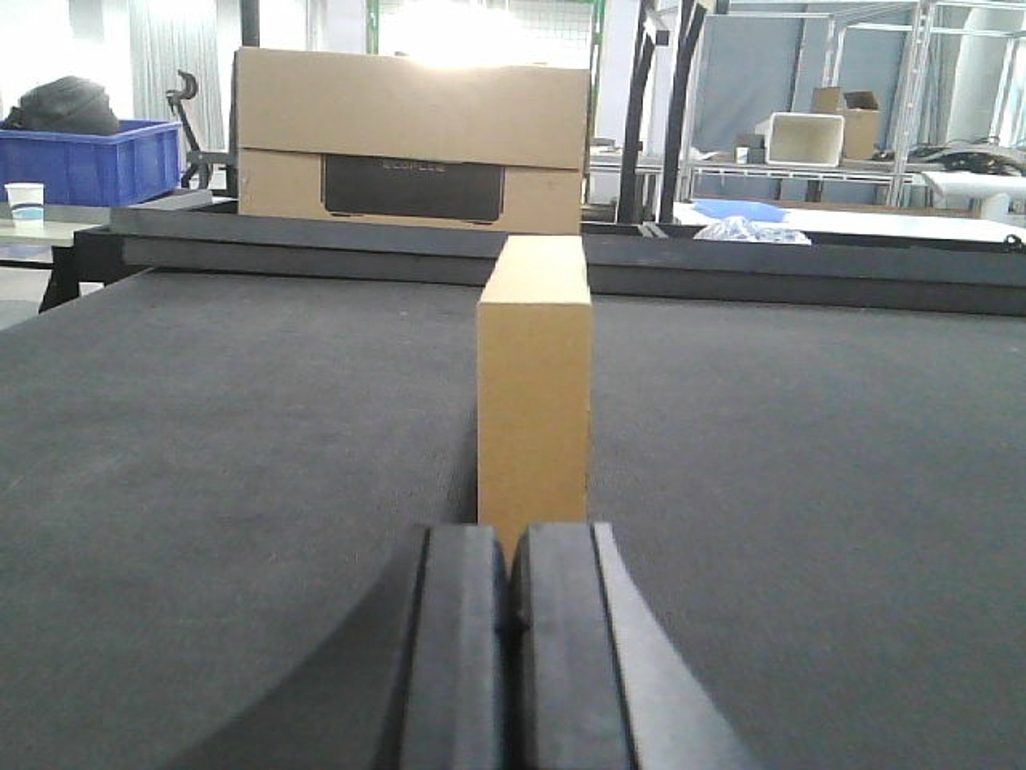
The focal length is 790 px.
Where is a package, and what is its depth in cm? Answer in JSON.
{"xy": [534, 387], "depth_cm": 36.5}
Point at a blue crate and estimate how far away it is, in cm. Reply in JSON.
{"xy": [98, 159], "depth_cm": 158.9}
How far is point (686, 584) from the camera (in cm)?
41.7
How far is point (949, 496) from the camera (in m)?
0.534
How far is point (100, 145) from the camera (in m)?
1.574
